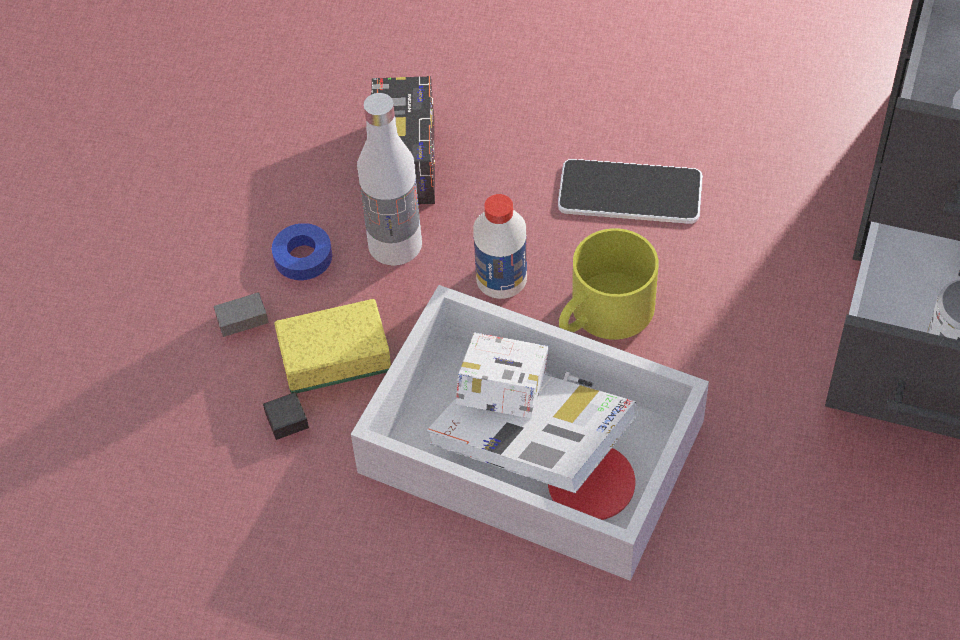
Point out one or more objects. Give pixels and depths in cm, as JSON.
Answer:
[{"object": "bottle", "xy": [388, 187], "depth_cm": 183.3}, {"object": "box", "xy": [501, 375], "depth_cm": 174.4}]

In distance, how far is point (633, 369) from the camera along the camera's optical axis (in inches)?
69.74

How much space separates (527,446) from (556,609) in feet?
0.526

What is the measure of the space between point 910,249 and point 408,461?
24.29 inches

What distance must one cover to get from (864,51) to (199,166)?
2.637 feet

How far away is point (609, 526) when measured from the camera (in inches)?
65.38

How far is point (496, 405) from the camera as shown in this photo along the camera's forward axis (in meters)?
1.753

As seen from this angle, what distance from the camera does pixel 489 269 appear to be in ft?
6.144

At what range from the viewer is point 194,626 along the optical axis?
1697mm

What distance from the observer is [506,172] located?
2.014m

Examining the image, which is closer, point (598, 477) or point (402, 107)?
point (598, 477)

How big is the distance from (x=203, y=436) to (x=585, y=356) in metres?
0.405

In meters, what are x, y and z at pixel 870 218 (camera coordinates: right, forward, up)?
(0.343, 1.541, 0.089)

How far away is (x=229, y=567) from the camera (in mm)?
1733

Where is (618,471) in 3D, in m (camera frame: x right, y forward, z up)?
(0.140, 1.768, -0.153)

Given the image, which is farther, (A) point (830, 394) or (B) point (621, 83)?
(B) point (621, 83)

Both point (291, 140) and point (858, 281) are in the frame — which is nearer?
point (858, 281)

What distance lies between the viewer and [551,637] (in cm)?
167.8
